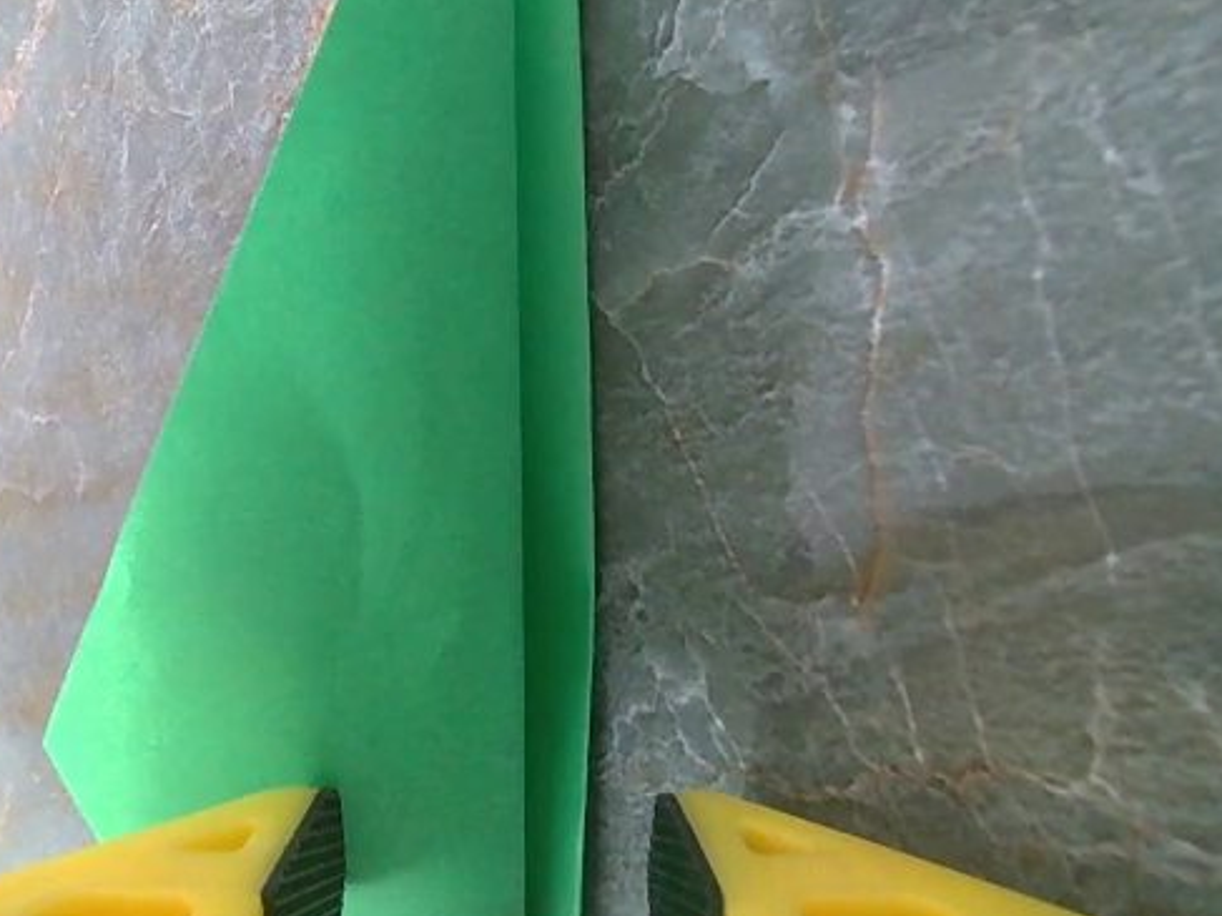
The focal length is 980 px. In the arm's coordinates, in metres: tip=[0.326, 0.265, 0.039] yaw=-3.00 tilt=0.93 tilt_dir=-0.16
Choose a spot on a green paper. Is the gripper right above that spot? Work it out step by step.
Green paper: pixel (319, 616)
Spot straight below the gripper: (657, 759)
Offset right in the image ≈ -0.022 m
Offset up in the image ≈ 0.017 m
Image right, in the arm's axes = (cos(yaw), sin(yaw)) = (cos(-3.00), sin(-3.00)) = (-0.990, -0.141)
Image up, in the arm's axes = (-sin(yaw), cos(yaw)) = (0.141, -0.990)
Move = offset right × image right + offset up × image up = -0.022 × (-0.990, -0.141) + 0.017 × (0.141, -0.990) = (0.024, -0.014) m
Target = tip + move = (0.326, 0.265) + (0.024, -0.014) = (0.350, 0.251) m
Length of the move = √(0.024² + (-0.014)²) = 0.028 m
Lined up (within 0.02 m)? 0.028 ≥ 0.02, so no
